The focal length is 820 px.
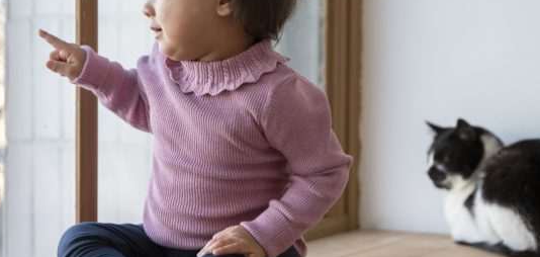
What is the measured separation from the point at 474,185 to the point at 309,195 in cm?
73

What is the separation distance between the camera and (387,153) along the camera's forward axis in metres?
1.98

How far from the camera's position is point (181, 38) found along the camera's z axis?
3.73 ft

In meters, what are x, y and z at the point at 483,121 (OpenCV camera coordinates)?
(0.49, -0.01, 1.86)

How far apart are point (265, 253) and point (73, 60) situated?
0.38m

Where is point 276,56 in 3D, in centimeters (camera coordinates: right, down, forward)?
(1, -10, 118)

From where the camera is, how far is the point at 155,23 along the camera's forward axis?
115 cm

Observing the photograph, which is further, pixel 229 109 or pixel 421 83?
pixel 421 83

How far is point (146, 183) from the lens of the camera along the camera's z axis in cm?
140

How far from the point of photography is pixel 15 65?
113 cm

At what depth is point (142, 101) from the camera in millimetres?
1250

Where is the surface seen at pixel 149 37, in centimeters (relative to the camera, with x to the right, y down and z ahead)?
(-20, -15, 137)

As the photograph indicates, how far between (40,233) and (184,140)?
25 cm

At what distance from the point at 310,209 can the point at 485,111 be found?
90cm

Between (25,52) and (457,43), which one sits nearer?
(25,52)

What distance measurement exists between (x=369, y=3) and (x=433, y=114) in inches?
12.4

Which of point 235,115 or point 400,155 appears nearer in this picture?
point 235,115

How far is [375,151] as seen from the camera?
200 centimetres

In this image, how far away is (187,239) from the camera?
1149 millimetres

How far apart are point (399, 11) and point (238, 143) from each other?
0.94 m

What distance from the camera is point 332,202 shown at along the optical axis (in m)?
1.12
